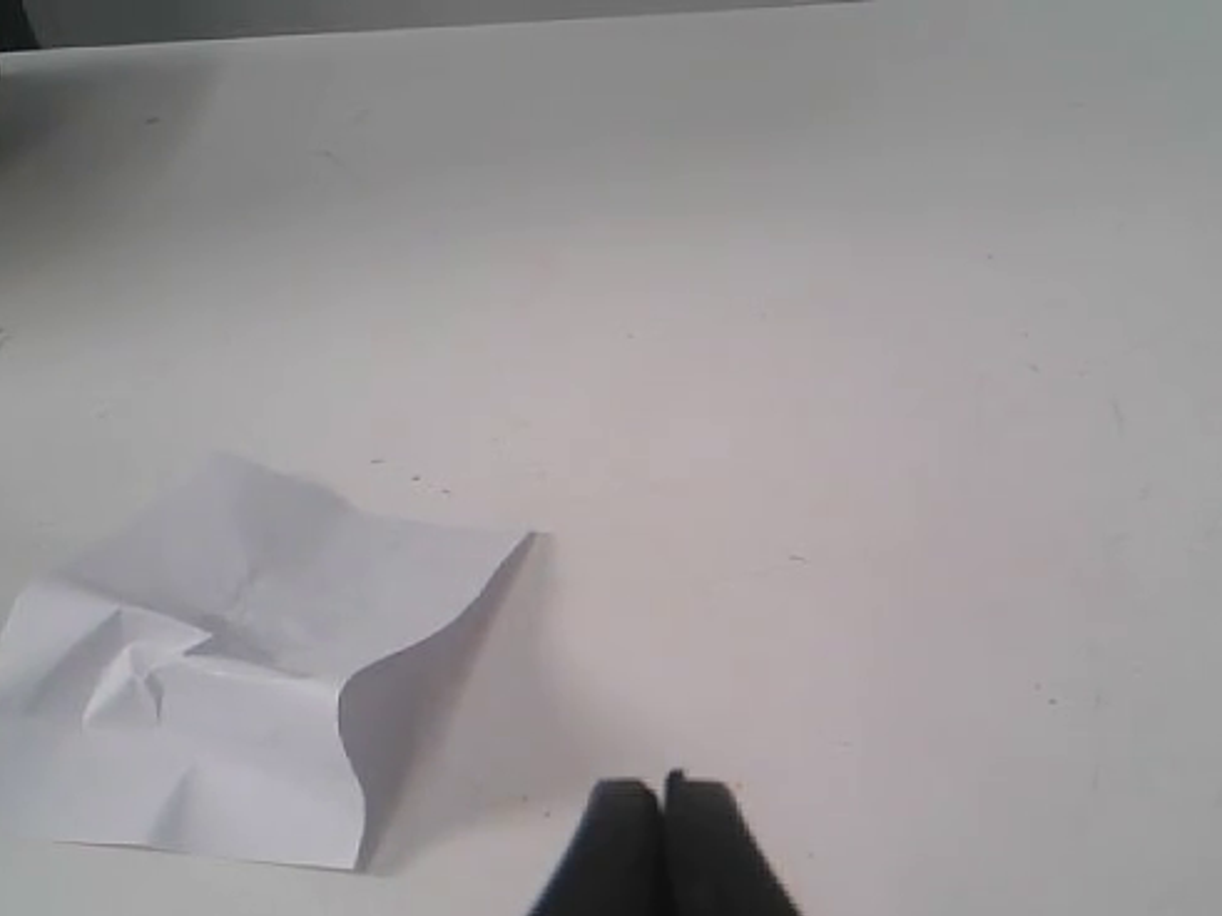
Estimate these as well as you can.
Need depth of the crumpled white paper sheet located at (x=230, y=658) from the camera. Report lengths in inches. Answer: 11.4 in
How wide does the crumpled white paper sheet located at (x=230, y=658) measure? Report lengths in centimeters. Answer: 10.9 cm
